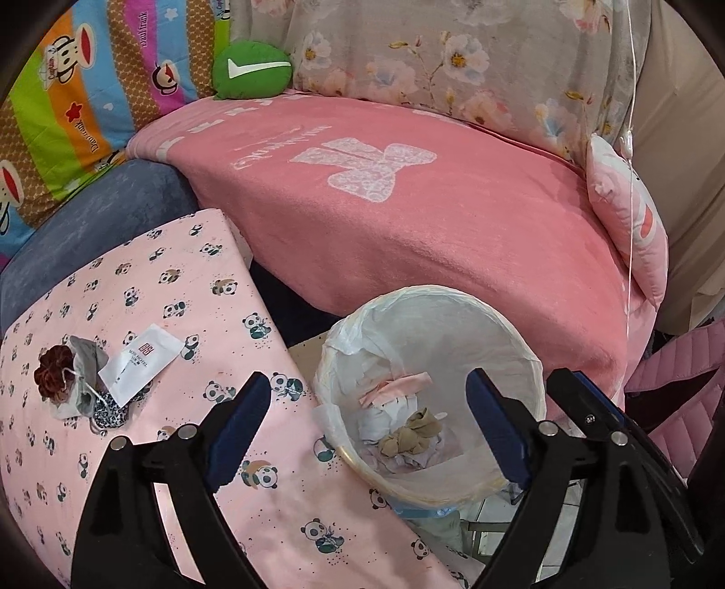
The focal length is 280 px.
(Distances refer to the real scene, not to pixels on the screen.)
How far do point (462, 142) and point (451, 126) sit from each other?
134 millimetres

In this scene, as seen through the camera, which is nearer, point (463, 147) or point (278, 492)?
point (278, 492)

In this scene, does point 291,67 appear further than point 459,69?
Yes

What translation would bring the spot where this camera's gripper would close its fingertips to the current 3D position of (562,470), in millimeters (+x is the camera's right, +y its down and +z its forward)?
(53, 13, -79)

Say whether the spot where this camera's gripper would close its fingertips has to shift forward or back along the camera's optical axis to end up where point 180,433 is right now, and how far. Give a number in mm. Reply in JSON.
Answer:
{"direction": "back", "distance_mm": 64}

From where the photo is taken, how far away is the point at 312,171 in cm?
42.6

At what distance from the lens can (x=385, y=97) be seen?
81.9cm

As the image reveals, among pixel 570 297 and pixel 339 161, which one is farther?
pixel 339 161

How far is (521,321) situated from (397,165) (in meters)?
0.353

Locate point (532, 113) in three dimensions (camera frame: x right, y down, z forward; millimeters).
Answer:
(497, -557, 601)

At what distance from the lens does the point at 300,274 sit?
0.510m

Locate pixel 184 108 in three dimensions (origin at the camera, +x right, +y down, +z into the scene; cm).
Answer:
(-71.6, -73.2, 71.2)

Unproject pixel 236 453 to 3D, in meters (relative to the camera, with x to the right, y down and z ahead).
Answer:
(-0.045, 0.054, 0.077)

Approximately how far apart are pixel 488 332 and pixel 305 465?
262 millimetres

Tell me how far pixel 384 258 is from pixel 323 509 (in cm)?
32.3

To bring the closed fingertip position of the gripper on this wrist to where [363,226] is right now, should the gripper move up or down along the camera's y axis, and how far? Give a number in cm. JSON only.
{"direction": "up", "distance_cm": 13.3}

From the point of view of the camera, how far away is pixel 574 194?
531 mm

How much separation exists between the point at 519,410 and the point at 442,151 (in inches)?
24.24

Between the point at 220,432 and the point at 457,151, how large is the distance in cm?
68.3

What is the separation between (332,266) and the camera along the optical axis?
45.0 cm

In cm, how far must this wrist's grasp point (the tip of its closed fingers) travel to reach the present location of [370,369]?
28.1

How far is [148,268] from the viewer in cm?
32.3

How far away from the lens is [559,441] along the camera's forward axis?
0.062 m

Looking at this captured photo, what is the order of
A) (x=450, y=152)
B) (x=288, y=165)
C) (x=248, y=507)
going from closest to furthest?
(x=248, y=507)
(x=288, y=165)
(x=450, y=152)

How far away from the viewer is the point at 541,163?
24.56 inches

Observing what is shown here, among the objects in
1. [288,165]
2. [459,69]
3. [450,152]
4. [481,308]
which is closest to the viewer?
[481,308]

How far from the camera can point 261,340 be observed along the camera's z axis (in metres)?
0.282
